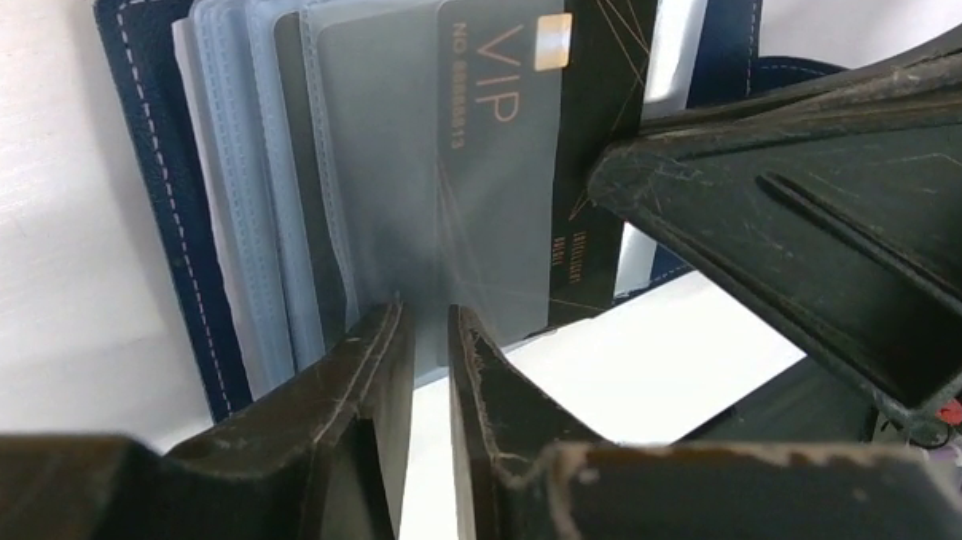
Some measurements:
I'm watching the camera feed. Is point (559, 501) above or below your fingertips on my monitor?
In the shot, point (559, 501) is below the fingertips.
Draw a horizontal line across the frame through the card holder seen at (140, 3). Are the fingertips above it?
No.
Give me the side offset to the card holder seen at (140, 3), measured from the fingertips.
Roughly 4 centimeters to the left.
